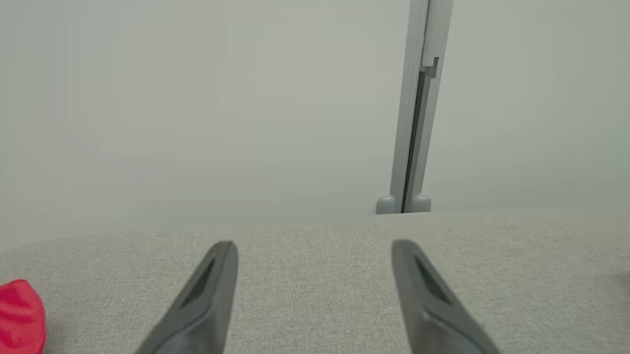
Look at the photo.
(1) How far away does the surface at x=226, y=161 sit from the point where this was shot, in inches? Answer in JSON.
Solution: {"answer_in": 29.0}
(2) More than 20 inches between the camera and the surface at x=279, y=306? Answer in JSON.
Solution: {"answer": false}
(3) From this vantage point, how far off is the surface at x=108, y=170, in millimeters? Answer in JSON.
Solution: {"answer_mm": 722}
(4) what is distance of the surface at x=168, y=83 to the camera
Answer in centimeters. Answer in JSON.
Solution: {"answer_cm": 67.4}
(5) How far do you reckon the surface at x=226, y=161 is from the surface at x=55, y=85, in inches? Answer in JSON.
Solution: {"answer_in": 11.7}
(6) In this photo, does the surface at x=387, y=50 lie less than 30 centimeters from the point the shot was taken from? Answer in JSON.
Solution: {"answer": false}
